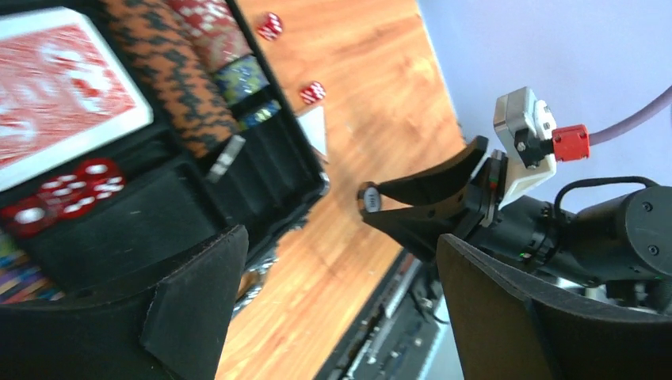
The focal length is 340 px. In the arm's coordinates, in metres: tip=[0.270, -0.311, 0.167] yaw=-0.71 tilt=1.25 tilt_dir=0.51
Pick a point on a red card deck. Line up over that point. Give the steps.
Red card deck: at (55, 87)
Going straight down, the gripper lands at: (195, 248)
Error right in the image ≈ -0.098 m
Error up in the image ≈ 0.078 m
Image right, in the arm's axes = (cos(yaw), sin(yaw)) = (cos(-0.71), sin(-0.71)) = (0.758, -0.652)
Image up, in the arm's axes = (-sin(yaw), cos(yaw)) = (0.652, 0.758)
Move = error right * image right + error up * image up = -0.098 * (0.758, -0.652) + 0.078 * (0.652, 0.758) = (-0.023, 0.123) m
Target = tip + move = (0.270, -0.311) + (-0.023, 0.123) = (0.247, -0.188) m
Length of the move = sqrt((-0.023)^2 + 0.123^2) = 0.125 m
Lined up before the move (within 0.02 m)? 0.125 >= 0.02, so no
